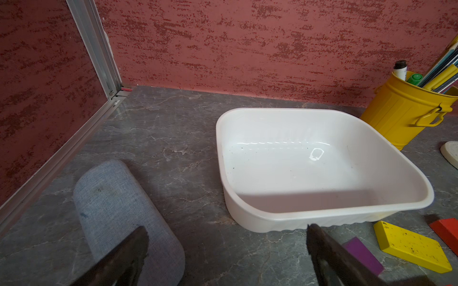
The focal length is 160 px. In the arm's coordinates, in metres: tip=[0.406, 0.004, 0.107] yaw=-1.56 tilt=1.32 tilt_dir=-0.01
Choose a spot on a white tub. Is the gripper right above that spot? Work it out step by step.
White tub: pixel (309, 167)
Spot straight below the gripper: (217, 274)
Gap right in the picture ~ 0.143 m
Gap up in the picture ~ 0.133 m
Picture right, in the arm's axes = (cos(yaw), sin(yaw)) = (cos(-1.56), sin(-1.56)) = (0.011, -1.000)
Picture up, in the arm's axes = (-sin(yaw), cos(yaw)) = (1.000, 0.011)
Move = gap right * picture right + gap up * picture up = 0.143 * (0.011, -1.000) + 0.133 * (1.000, 0.011) = (0.135, -0.142) m
New position = tip + move = (0.406, 0.004) + (0.135, -0.142) = (0.541, -0.138) m
Length of the move = sqrt(0.135**2 + (-0.142)**2) = 0.196 m
Lined up (within 0.02 m)? 0.196 >= 0.02, so no
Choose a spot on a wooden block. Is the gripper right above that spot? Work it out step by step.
Wooden block: pixel (403, 243)
Spot straight below the gripper: (217, 274)
Gap right in the picture ~ 0.209 m
Gap up in the picture ~ 0.027 m
Picture right, in the arm's axes = (cos(yaw), sin(yaw)) = (cos(-1.56), sin(-1.56)) = (0.011, -1.000)
Picture up, in the arm's axes = (-sin(yaw), cos(yaw)) = (1.000, 0.011)
Move = gap right * picture right + gap up * picture up = 0.209 * (0.011, -1.000) + 0.027 * (1.000, 0.011) = (0.029, -0.209) m
New position = tip + move = (0.406, 0.004) + (0.029, -0.209) = (0.435, -0.205) m
Length of the move = sqrt(0.029**2 + (-0.209)**2) = 0.211 m
Lined up (within 0.02 m)? 0.211 >= 0.02, so no
